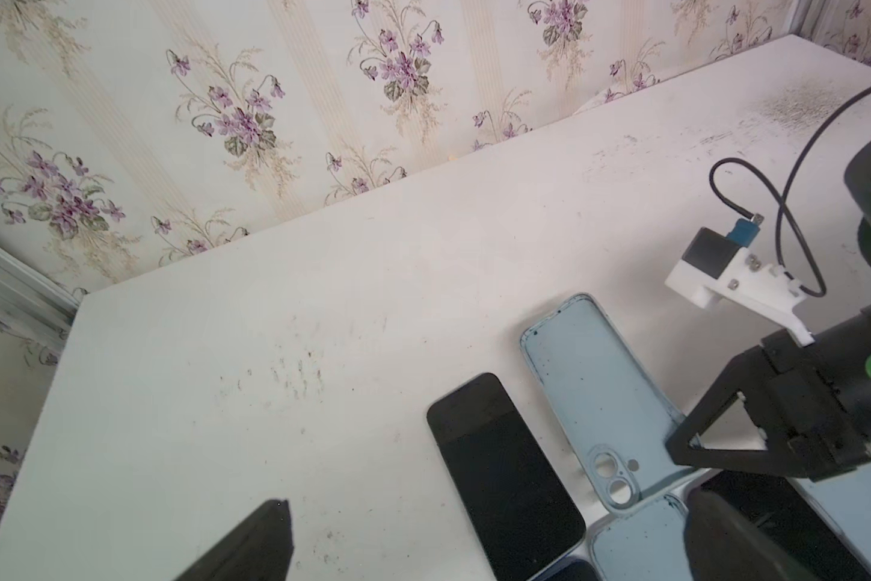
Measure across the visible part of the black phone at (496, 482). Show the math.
Actual size ≈ 7.0 cm
Edges: (463, 503), (543, 454)
Apparent size = sqrt((543 - 463)^2 + (503 - 454)^2) = 94 px
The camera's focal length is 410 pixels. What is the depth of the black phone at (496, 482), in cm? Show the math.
Depth = focal length * actual size / apparent size = 410 * 7.0 / 94 = 30.5 cm
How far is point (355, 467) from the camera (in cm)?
34.4
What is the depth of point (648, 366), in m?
0.357
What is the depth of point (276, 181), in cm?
55.4
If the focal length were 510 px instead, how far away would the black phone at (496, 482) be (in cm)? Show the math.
Depth = focal length * actual size / apparent size = 510 * 7.0 / 94 = 38.0 cm
